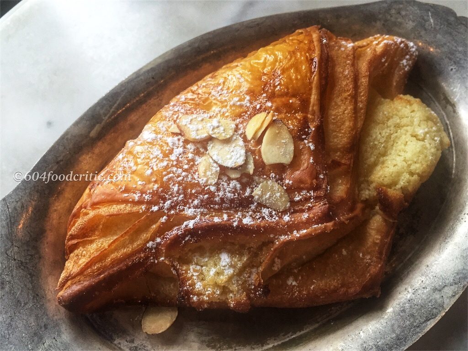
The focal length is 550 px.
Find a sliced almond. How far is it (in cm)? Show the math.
Location: (277, 144)
Edge pixels: (277, 162), (278, 119)
Span in the image = sqrt((278 - 277)**2 + (162 - 119)**2) = 43 px
Actual span ~ 1.8 cm
Depth = focal length * actual span / span in the image = 550 * 1.8 / 43 = 23.0 cm
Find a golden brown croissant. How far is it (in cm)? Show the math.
Location: (257, 183)
Edge pixels: (57, 296), (414, 99)
Span in the image = sqrt((414 - 57)**2 + (296 - 99)**2) = 408 px
Actual span ~ 16.9 cm
Depth = focal length * actual span / span in the image = 550 * 16.9 / 408 = 22.8 cm
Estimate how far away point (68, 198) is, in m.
0.255
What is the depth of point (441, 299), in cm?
22.0
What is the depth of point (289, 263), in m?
0.230
